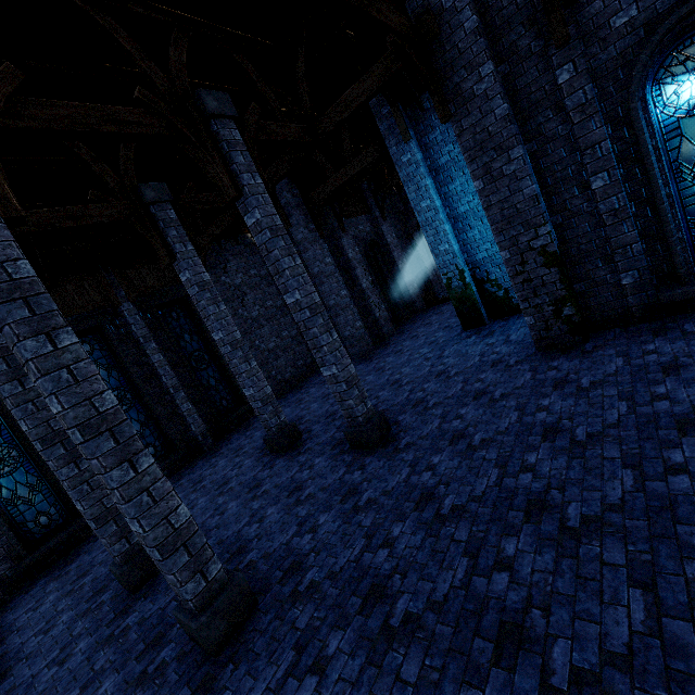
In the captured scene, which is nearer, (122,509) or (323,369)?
(122,509)

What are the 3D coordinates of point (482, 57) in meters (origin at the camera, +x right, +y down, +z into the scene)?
(2.44, -5.25, 6.28)

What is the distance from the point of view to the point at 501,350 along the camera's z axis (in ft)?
29.4

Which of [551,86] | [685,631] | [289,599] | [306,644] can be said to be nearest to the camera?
[685,631]

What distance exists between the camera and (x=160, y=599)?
5.66 metres

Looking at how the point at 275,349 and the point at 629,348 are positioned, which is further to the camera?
the point at 275,349

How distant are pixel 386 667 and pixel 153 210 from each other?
924 cm

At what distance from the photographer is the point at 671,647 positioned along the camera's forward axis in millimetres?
2471

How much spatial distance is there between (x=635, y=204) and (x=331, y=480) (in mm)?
7608

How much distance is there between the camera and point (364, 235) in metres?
17.5

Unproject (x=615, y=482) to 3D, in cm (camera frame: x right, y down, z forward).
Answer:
(300, 152, 390)

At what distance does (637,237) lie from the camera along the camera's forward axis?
6465 millimetres

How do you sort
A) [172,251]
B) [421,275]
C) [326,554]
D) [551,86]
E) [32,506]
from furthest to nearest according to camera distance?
[421,275] → [32,506] → [172,251] → [551,86] → [326,554]

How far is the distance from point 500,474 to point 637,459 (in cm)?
155

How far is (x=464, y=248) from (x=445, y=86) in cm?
516

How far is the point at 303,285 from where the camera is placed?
6727 millimetres

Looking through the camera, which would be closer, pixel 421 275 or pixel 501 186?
pixel 501 186

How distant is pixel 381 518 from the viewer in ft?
16.7

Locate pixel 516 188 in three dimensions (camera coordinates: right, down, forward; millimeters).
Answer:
(3310, -3119, 6812)

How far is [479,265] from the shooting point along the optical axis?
439 inches

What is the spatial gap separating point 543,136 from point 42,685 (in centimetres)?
1220

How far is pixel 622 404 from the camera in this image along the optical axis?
503cm

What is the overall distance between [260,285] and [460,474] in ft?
42.4
